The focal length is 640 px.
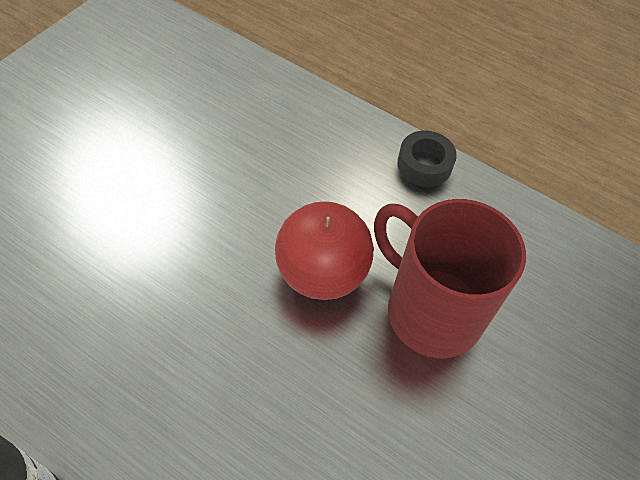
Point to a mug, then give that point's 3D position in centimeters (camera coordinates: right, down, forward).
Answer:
[458, 262], at (11.3, 1.8, 51.8)

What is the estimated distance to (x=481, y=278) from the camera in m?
0.508

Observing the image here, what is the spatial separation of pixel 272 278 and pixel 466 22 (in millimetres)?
1780

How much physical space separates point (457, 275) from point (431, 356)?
0.248ft

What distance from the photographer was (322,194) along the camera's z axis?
57.9 cm

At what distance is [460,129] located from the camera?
1.816 metres

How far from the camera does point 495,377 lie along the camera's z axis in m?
0.495

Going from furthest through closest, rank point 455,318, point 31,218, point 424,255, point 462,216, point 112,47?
point 112,47, point 31,218, point 424,255, point 462,216, point 455,318

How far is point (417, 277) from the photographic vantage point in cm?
43.0

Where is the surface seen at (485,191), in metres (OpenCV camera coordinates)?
(0.154, -0.045, 0.591)

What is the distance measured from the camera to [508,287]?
41.8 centimetres

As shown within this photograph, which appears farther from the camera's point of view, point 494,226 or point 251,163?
point 251,163

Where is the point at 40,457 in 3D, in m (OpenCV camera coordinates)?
(-0.196, 0.152, 0.445)

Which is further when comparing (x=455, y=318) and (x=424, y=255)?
(x=424, y=255)

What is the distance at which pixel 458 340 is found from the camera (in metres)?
0.471

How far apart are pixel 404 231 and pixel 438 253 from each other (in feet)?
0.185

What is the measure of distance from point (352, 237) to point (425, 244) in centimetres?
6.1

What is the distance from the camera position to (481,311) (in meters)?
0.431
